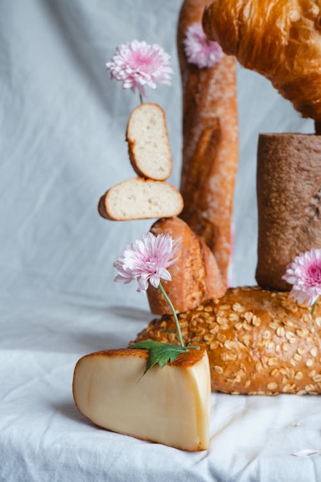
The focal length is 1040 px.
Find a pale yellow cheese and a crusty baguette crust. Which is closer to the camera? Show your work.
Pale yellow cheese: pixel (146, 396), depth ≈ 75.5 cm
Crusty baguette crust: pixel (187, 271), depth ≈ 90.4 cm
Depths: 75.5 < 90.4
Closer: pale yellow cheese
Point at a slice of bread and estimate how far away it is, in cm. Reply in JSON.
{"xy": [140, 200], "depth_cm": 89.8}
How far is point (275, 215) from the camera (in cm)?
90.3
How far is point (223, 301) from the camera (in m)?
0.899
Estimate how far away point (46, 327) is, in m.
1.049
